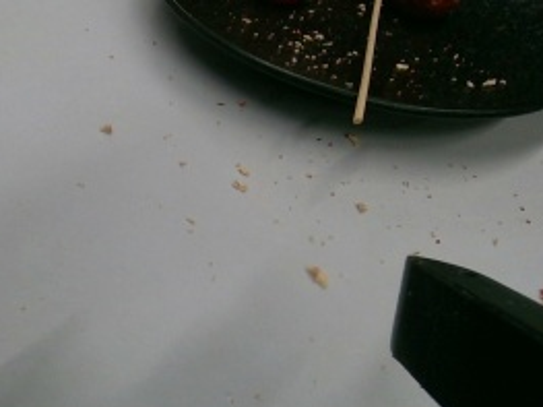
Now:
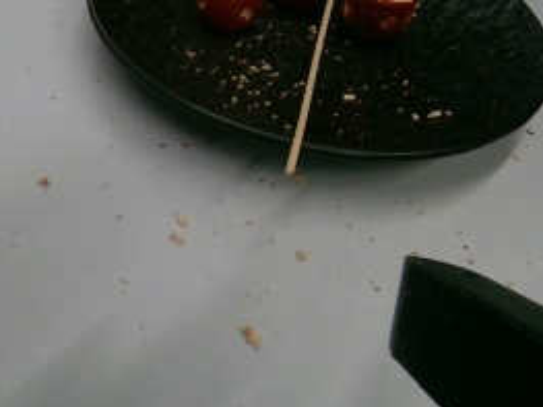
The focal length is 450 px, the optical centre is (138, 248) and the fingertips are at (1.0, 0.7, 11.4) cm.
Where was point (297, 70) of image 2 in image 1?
[349, 41]
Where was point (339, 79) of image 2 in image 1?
[390, 52]
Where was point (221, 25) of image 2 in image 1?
[274, 0]
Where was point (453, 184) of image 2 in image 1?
[505, 153]
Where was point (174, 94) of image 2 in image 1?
[239, 49]
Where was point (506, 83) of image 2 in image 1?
out of view
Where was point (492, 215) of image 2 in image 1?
out of view
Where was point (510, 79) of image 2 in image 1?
out of view
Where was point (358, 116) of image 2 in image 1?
[413, 83]
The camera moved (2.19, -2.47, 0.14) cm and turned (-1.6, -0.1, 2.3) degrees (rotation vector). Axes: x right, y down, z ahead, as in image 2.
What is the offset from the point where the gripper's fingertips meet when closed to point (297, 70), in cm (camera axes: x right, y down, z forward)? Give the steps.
Same point in image 1: (349, 41)
Lens distortion: small
Corrected for the turn = (349, 41) rotated by (1.6, 0.1, -2.3) degrees = (344, 17)
Disparity in y = 17 − 70 = -53 px
Pixels from centre = 17 − 248 = -231 px
Depth = (focal length × move down − pixels from centre × move ahead) ÷ disparity = (450 × (-2.47) − (-231) × 0.14) ÷ (-53) = (-1111.5 − (-32.34)) ÷ (-53) = -1079.16 ÷ (-53) = 20.4 cm
Right of the camera = (x − centre x) × depth ÷ focal length = (297 − 138) × 20.4 ÷ 450 = 7.2 cm
Down from the camera = (y − centre y) × depth ÷ focal length = (70 − 248) × 20.4 ÷ 450 = -8.1 cm
From the fingertips = (right, down, depth) − fingertips = (7.2, -8.1, 20.4) − (1.0, 0.7, 11.4) = (6.2, -8.8, 9.0) cm
Between the fingers? no
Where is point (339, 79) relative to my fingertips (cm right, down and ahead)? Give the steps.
Same point in image 1: (390, 52)
Lens distortion: small
Corrected for the turn = (390, 52) rotated by (1.6, 0.1, -2.3) degrees = (386, 26)
Disparity in y = 26 − 79 = -53 px
Pixels from centre = 26 − 248 = -222 px
Depth = (focal length × move down − pixels from centre × move ahead) ÷ disparity = (450 × (-2.47) − (-222) × 0.14) ÷ (-53) = (-1111.5 − (-31.08)) ÷ (-53) = -1080.42 ÷ (-53) = 20.4 cm
Right of the camera = (x − centre x) × depth ÷ focal length = (339 − 138) × 20.4 ÷ 450 = 9.1 cm
Down from the camera = (y − centre y) × depth ÷ focal length = (79 − 248) × 20.4 ÷ 450 = -7.7 cm
From the fingertips = (right, down, depth) − fingertips = (9.1, -7.7, 20.4) − (1.0, 0.7, 11.4) = (8.1, -8.4, 9.0) cm
Between the fingers? no
